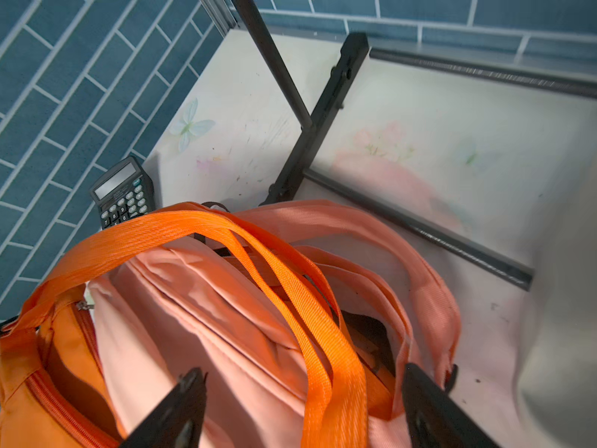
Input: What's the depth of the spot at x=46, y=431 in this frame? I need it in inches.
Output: around 7.9 inches
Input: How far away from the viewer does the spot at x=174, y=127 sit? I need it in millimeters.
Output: around 506 millimeters
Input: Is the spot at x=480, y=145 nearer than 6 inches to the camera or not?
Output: no
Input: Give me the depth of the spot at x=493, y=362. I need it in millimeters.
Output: around 215 millimeters
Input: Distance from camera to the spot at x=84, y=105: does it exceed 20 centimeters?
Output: yes
